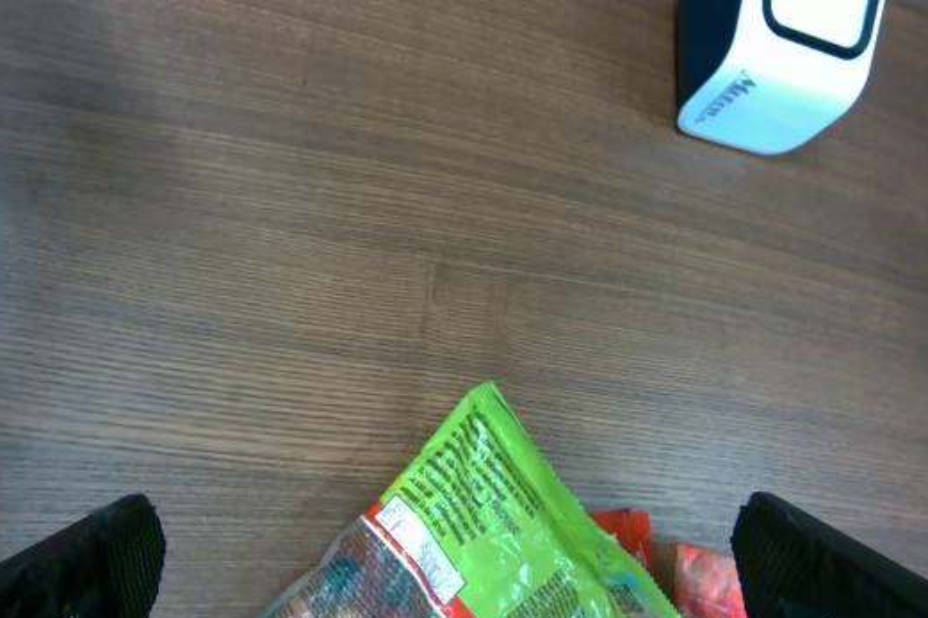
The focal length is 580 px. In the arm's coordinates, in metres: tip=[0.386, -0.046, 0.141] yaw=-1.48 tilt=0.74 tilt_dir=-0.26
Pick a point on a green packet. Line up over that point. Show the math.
Green packet: at (476, 560)
Spot straight below the gripper: (335, 485)
Error right in the picture: about 0.054 m
Error up in the picture: about -0.028 m
Picture right, in the arm's axes = (cos(yaw), sin(yaw)) = (cos(-1.48), sin(-1.48)) = (0.091, -0.996)
Picture up, in the arm's axes = (-sin(yaw), cos(yaw)) = (0.996, 0.091)
Move = error right * picture right + error up * picture up = 0.054 * (0.091, -0.996) + (-0.028) * (0.996, 0.091) = (-0.023, -0.056) m
Goal = tip + move = (0.386, -0.046) + (-0.023, -0.056) = (0.363, -0.102) m
Length of the move = sqrt((-0.023)^2 + (-0.056)^2) = 0.061 m
Lined up to begin with (within 0.02 m)? 0.061 >= 0.02, so no
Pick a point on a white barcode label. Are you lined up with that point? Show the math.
White barcode label: at (398, 517)
Spot straight below the gripper: (335, 485)
Error right in the picture: about 0.020 m
Error up in the picture: about -0.011 m
Picture right, in the arm's axes = (cos(yaw), sin(yaw)) = (cos(-1.48), sin(-1.48)) = (0.091, -0.996)
Picture up, in the arm's axes = (-sin(yaw), cos(yaw)) = (0.996, 0.091)
Move = error right * picture right + error up * picture up = 0.020 * (0.091, -0.996) + (-0.011) * (0.996, 0.091) = (-0.009, -0.021) m
Goal = tip + move = (0.386, -0.046) + (-0.009, -0.021) = (0.377, -0.067) m
Length of the move = sqrt((-0.009)^2 + (-0.021)^2) = 0.023 m
Lined up (within 0.02 m)? 0.023 >= 0.02, so no
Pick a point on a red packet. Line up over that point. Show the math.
Red packet: at (709, 595)
Spot straight below the gripper: (335, 485)
Error right in the picture: about 0.159 m
Error up in the picture: about -0.047 m
Picture right, in the arm's axes = (cos(yaw), sin(yaw)) = (cos(-1.48), sin(-1.48)) = (0.091, -0.996)
Picture up, in the arm's axes = (-sin(yaw), cos(yaw)) = (0.996, 0.091)
Move = error right * picture right + error up * picture up = 0.159 * (0.091, -0.996) + (-0.047) * (0.996, 0.091) = (-0.032, -0.163) m
Goal = tip + move = (0.386, -0.046) + (-0.032, -0.163) = (0.354, -0.209) m
Length of the move = sqrt((-0.032)^2 + (-0.163)^2) = 0.166 m
Lined up to begin with (within 0.02 m)? 0.166 >= 0.02, so no
